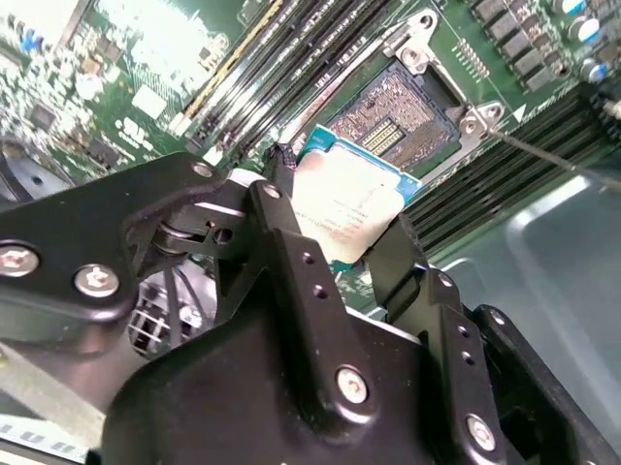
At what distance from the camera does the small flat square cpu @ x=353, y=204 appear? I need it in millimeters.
Roughly 148 mm.
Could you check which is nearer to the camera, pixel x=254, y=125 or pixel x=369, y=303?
Pixel x=254, y=125 is closest.
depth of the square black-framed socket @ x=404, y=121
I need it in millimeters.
About 188 mm.
